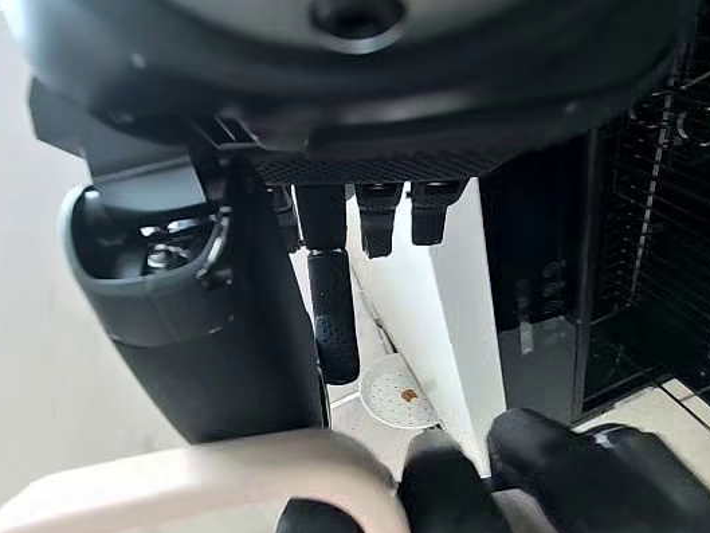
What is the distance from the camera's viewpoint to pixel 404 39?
0.044 metres

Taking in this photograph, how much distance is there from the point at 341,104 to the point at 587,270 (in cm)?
37.0

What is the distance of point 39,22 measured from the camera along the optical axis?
43 mm

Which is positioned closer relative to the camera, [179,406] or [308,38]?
[308,38]

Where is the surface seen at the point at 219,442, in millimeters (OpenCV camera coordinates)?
(-25, 32, 70)

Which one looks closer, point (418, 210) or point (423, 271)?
point (418, 210)

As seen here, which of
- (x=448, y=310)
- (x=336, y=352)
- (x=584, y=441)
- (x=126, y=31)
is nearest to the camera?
(x=126, y=31)

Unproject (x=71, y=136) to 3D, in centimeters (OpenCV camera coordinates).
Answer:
(-3.8, -1.7, 5.2)

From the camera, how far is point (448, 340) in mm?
306

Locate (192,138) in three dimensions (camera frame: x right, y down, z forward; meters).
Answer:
(-0.022, -0.017, 0.054)

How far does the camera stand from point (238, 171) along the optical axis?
61mm

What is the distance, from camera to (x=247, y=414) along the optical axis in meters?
0.068

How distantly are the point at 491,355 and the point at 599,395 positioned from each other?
290 mm

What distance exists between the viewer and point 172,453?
0.225ft

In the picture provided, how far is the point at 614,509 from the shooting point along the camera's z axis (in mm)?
70

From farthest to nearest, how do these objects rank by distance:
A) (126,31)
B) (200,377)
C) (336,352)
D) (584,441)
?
(336,352) > (584,441) > (200,377) > (126,31)

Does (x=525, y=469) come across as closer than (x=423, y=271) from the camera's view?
Yes

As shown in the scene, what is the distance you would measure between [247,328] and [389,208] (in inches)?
4.51

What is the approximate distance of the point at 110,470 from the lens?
64 millimetres

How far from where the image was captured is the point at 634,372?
52.4cm

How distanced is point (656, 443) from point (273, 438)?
0.080 m

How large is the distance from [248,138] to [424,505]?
74 millimetres

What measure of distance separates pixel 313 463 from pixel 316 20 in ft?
0.202
